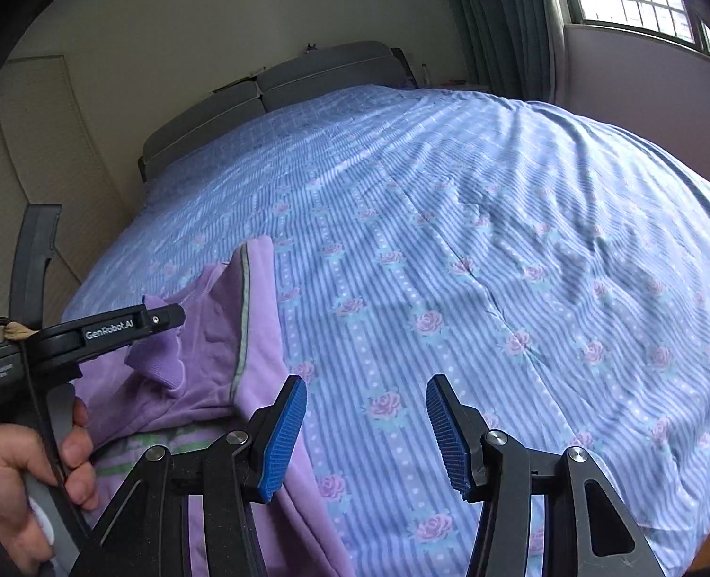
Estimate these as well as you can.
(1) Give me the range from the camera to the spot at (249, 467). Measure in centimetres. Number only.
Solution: 6.1
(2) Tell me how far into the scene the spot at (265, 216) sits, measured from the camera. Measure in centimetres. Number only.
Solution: 39.8
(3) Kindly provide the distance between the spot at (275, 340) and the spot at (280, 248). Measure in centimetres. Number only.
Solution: 14.1
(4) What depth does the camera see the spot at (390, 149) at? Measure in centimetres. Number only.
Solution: 47.7
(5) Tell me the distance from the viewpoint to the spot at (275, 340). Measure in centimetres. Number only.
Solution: 22.4
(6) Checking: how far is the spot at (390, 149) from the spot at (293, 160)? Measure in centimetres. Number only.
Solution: 24.4
